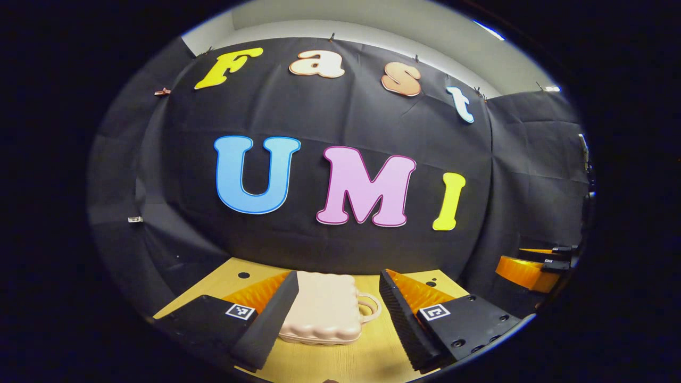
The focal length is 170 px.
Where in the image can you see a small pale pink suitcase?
[324, 311]

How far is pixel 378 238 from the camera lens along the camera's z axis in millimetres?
679

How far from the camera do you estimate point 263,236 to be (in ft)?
2.065

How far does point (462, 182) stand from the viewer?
70.6cm

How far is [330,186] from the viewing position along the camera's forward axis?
0.605m

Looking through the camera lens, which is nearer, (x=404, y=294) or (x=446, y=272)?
(x=404, y=294)

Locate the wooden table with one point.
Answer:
(367,356)

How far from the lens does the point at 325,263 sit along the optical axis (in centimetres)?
71.3

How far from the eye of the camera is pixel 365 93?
587mm

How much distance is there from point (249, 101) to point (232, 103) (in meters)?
0.087

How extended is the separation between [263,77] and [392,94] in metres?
0.565

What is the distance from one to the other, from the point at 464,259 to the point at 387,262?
1.763ft

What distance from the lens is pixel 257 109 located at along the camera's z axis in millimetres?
524

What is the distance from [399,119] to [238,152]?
64.2 centimetres

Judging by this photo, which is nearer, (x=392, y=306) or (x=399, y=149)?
(x=392, y=306)

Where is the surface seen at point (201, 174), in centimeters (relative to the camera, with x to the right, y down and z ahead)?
(-58.1, -9.7, 51.7)

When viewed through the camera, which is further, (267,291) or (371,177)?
(371,177)

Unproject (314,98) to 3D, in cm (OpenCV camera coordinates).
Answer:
(-11.3, -42.0, 55.9)

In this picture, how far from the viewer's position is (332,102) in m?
0.572
